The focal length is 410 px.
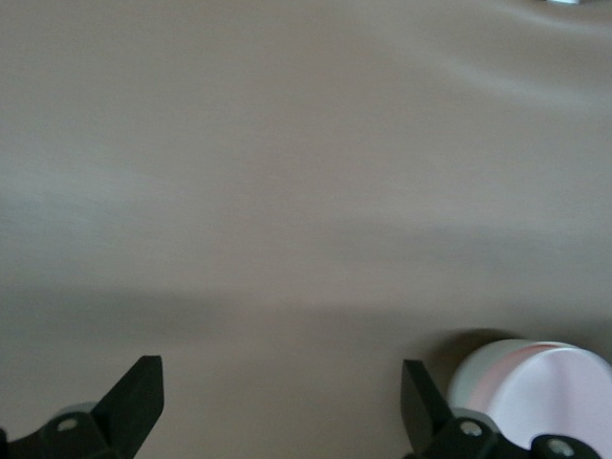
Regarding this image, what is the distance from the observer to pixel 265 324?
11.97 inches

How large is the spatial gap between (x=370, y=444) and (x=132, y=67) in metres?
0.335

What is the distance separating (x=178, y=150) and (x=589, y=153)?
1.075 ft

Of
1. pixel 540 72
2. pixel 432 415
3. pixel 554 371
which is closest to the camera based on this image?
pixel 432 415

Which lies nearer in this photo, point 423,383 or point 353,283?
point 423,383

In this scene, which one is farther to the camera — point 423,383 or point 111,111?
point 111,111

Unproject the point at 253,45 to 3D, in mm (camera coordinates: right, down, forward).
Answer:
(-40, -139, 305)

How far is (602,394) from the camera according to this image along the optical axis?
0.289 m

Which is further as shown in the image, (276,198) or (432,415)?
(276,198)

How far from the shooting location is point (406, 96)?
315 millimetres

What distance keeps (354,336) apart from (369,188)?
11.4 cm

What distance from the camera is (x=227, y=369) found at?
301 mm

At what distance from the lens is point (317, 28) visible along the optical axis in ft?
1.015

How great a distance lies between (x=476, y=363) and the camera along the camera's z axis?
0.999 ft

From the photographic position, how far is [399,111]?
315mm

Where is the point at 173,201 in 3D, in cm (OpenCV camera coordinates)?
(-9.7, -2.0, 29.9)

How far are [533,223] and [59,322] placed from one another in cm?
37.0

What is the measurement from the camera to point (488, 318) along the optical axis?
0.320 metres

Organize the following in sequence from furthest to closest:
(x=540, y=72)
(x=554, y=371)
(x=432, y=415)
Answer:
(x=540, y=72), (x=554, y=371), (x=432, y=415)

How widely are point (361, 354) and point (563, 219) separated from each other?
0.647 feet

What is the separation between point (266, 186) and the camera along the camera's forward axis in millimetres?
305

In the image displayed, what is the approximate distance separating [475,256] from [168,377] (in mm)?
252

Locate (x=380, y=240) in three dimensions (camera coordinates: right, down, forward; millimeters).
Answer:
(58, 8, 312)
